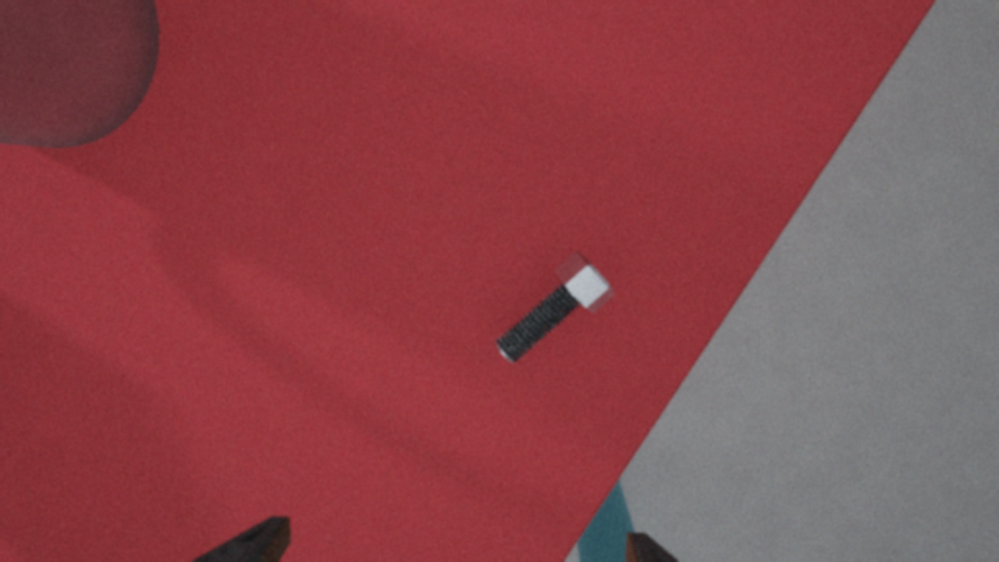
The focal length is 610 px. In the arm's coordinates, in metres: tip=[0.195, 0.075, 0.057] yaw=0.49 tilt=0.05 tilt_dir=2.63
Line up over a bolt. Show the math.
Bolt: pixel (556, 306)
Going straight down, the gripper lands at: (488, 384)
Gap right in the image ≈ 0.024 m
Gap up in the image ≈ 0.035 m
Image right, in the arm's axes = (cos(yaw), sin(yaw)) = (cos(0.49), sin(0.49)) = (0.882, 0.471)
Image up, in the arm's axes = (-sin(yaw), cos(yaw)) = (-0.471, 0.882)
Move = gap right · image right + gap up · image up = 0.024 · (0.882, 0.471) + 0.035 · (-0.471, 0.882) = (0.005, 0.042) m
Target = tip + move = (0.195, 0.075) + (0.005, 0.042) = (0.200, 0.117) m
Length of the move = √(0.005² + 0.042²) = 0.042 m
Lined up already (within 0.02 m)? 0.042 ≥ 0.02, so no
